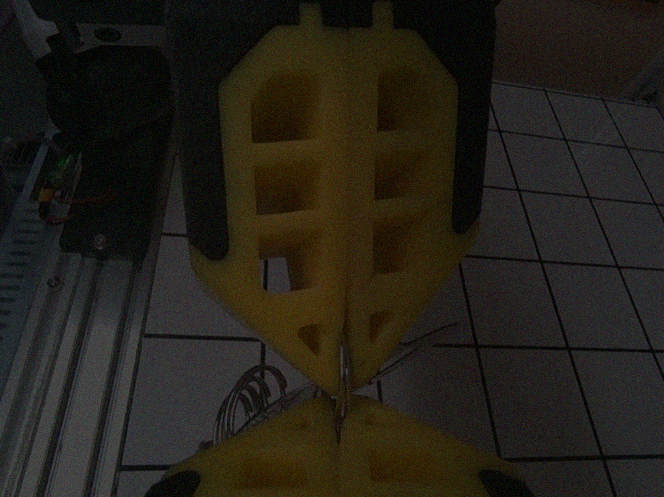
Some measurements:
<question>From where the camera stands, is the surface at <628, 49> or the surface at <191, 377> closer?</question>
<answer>The surface at <191, 377> is closer to the camera.</answer>
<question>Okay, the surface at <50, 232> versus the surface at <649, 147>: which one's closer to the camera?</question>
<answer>The surface at <50, 232> is nearer the lens.</answer>
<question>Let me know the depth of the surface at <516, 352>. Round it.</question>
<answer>The surface at <516, 352> sits about 17 in away.</answer>
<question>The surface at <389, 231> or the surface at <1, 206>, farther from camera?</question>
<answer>The surface at <1, 206>.</answer>
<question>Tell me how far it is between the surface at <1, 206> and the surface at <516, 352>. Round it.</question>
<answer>19 in or so.</answer>
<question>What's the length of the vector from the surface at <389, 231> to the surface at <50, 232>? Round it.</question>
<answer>approx 16 in</answer>
